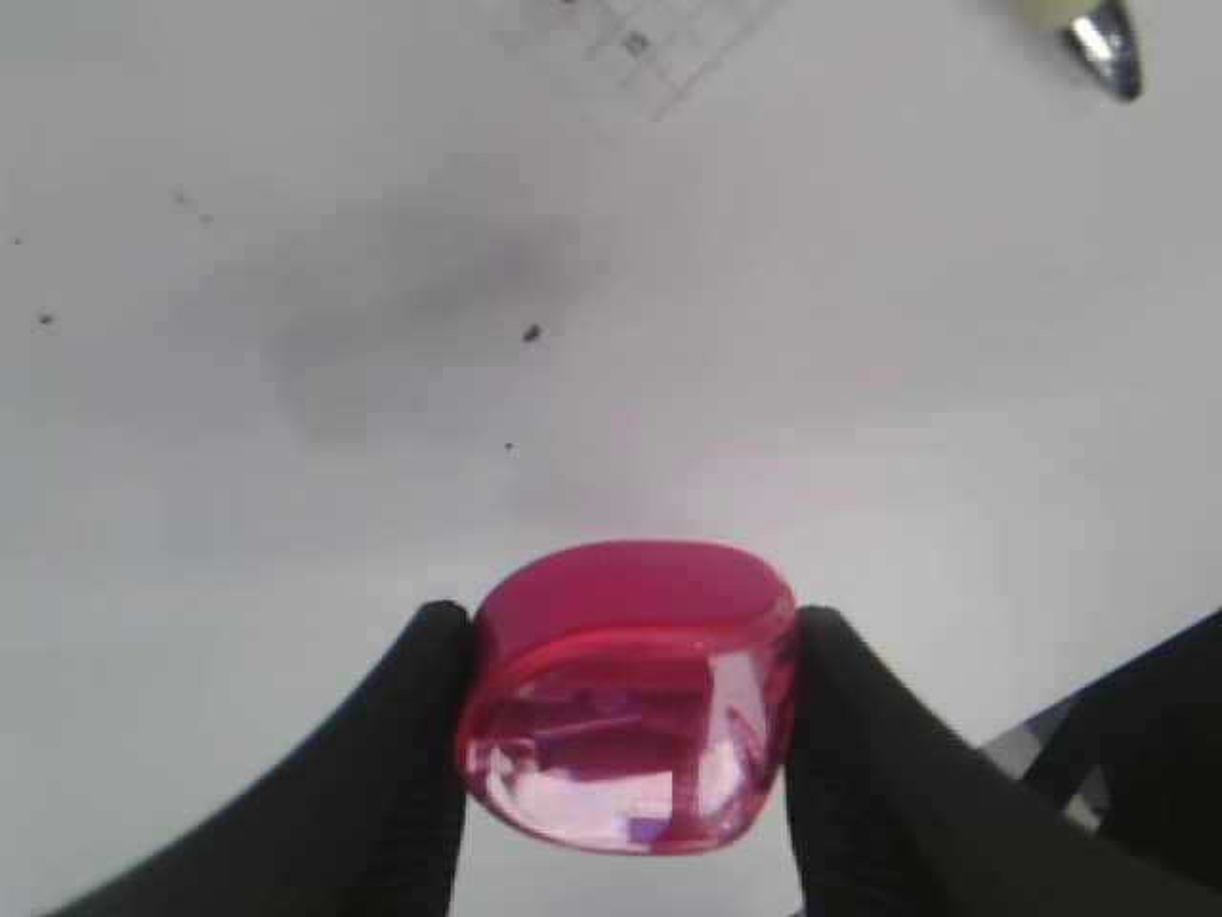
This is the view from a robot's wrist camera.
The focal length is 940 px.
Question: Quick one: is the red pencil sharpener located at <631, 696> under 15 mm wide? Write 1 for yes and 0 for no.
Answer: 0

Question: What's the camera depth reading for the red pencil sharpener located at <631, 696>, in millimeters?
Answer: 102 mm.

